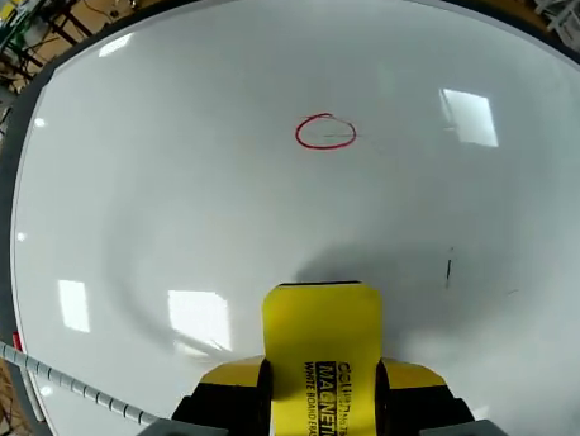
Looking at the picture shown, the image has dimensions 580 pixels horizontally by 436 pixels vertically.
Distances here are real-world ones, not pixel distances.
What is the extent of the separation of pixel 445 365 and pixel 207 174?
0.19 metres

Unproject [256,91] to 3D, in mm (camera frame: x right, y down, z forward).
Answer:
(-24, -84, 164)

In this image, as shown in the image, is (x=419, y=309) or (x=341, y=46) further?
(x=341, y=46)

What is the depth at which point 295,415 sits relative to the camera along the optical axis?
0.274ft

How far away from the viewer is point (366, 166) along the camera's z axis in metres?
0.15

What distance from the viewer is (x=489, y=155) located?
0.14 m

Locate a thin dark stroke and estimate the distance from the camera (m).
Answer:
(448,268), 0.136 m

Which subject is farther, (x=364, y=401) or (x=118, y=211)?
(x=118, y=211)

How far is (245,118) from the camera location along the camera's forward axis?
6.37 inches

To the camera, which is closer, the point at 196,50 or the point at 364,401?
the point at 364,401

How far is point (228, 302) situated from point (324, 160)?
0.10m

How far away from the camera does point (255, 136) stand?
0.16 meters

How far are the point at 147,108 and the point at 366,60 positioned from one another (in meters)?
0.16

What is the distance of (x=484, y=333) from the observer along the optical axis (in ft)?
0.41

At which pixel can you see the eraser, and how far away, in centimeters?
[319, 368], 8.7 centimeters

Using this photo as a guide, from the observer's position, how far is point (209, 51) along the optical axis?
0.572 ft

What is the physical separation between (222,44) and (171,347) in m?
0.22

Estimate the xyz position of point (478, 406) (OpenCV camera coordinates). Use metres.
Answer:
(0.131, 0.133, 0.119)

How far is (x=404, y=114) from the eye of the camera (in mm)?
150
